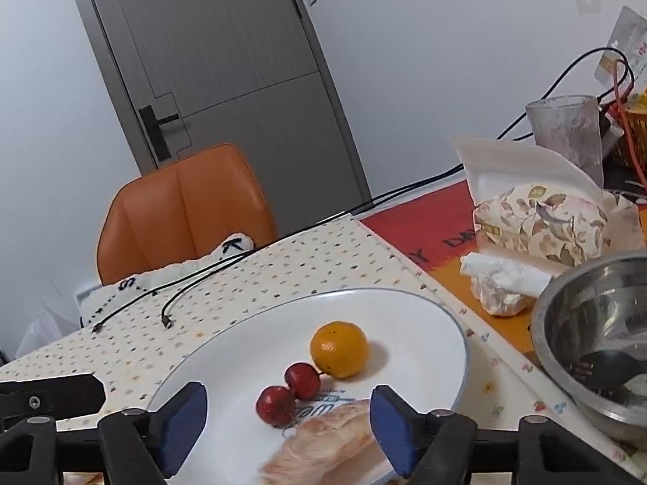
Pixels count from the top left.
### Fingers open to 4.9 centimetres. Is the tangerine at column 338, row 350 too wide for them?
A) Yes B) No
B)

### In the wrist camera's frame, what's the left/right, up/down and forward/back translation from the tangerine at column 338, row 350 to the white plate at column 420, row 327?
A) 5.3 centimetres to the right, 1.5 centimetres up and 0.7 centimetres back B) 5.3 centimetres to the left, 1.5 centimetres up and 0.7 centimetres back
A)

